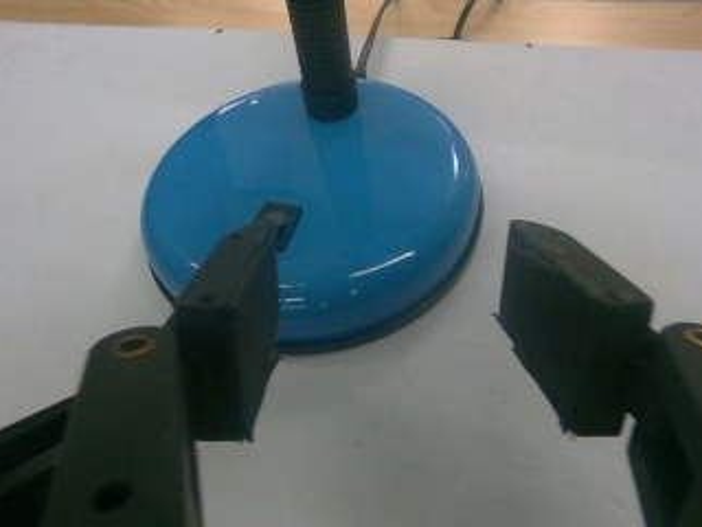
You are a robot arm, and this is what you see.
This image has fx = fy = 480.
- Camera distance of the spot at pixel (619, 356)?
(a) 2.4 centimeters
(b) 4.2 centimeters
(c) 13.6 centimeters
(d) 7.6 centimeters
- d
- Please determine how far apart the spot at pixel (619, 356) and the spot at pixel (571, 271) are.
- 1.6 centimeters.
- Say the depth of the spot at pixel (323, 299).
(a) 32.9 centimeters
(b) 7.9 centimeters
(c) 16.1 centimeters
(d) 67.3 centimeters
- c
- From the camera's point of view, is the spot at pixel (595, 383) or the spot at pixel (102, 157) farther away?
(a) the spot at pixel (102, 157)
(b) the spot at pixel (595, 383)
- a
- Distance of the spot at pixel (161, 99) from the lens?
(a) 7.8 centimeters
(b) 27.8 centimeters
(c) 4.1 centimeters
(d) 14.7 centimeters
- b
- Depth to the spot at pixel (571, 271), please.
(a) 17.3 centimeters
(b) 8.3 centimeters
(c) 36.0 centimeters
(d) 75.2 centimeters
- b
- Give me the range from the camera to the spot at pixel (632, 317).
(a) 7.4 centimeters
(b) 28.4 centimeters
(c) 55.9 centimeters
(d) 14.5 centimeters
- a
